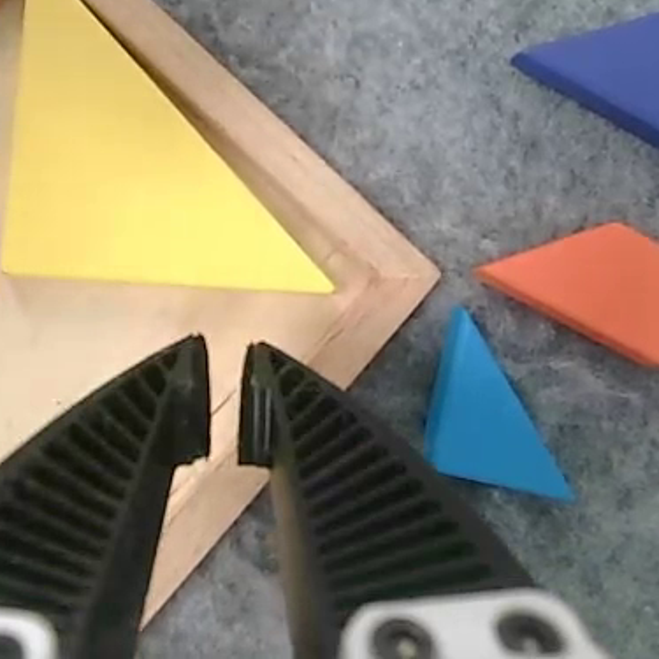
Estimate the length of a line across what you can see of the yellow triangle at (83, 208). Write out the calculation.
Actual span ≈ 4.8 cm
Edge pixels: (10, 273), (185, 118)
Apparent span = √((185 − 10)² + (273 − 118)²) = 234 px
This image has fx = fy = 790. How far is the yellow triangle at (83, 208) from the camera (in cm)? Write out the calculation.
Depth = focal length × actual span ÷ apparent span = 790 × 4.8 ÷ 234 = 16.2 cm
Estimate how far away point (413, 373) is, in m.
0.18
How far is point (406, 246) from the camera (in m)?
0.17
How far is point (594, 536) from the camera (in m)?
0.18
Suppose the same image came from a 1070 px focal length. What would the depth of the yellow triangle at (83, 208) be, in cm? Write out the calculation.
Depth = focal length × actual span ÷ apparent span = 1070 × 4.8 ÷ 234 = 21.9 cm
